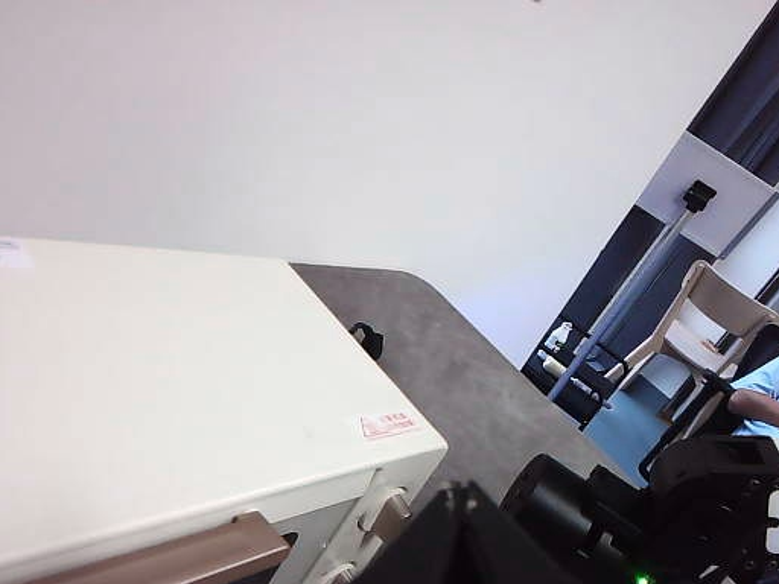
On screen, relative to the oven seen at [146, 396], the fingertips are lower.
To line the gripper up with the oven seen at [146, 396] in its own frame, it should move 14.9 centimeters left and 5.7 centimeters down.
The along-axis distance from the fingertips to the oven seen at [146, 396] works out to 19.6 centimeters.
